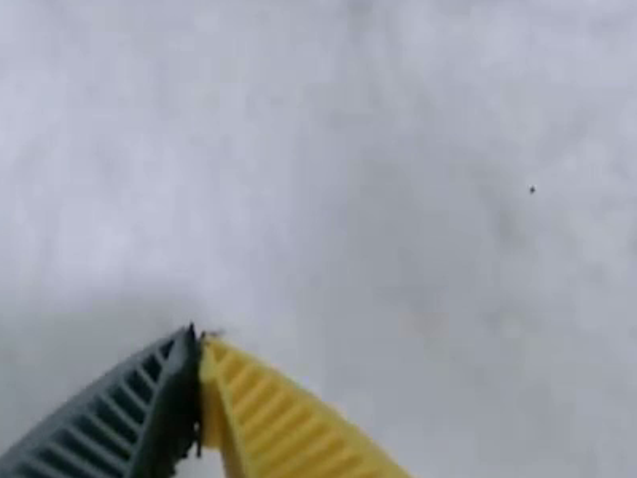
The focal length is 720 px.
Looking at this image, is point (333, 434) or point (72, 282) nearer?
point (333, 434)

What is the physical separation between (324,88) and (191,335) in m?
0.057

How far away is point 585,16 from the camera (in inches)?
5.90

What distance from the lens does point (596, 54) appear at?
14.9 centimetres

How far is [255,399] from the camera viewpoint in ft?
0.359

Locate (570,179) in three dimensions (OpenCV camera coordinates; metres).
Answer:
(0.049, -0.012, 0.146)

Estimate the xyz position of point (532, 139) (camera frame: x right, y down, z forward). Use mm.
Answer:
(42, -20, 147)

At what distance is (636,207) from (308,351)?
0.069m

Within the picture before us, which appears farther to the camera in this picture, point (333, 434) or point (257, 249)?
point (257, 249)

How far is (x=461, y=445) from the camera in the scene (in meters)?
0.140

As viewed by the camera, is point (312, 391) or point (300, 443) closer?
point (300, 443)

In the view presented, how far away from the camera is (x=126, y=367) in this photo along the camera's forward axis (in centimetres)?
11.2

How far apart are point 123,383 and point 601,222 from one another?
0.095 m

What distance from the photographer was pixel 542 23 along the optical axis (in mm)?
150

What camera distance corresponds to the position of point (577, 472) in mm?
140

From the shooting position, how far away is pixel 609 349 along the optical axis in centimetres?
14.3

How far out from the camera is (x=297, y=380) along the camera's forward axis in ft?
0.461

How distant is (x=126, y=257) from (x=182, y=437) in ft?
0.143

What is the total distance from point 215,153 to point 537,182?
0.064 meters

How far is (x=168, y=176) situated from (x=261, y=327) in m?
0.036

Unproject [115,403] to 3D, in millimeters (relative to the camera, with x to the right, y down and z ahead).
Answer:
(-30, 25, 106)
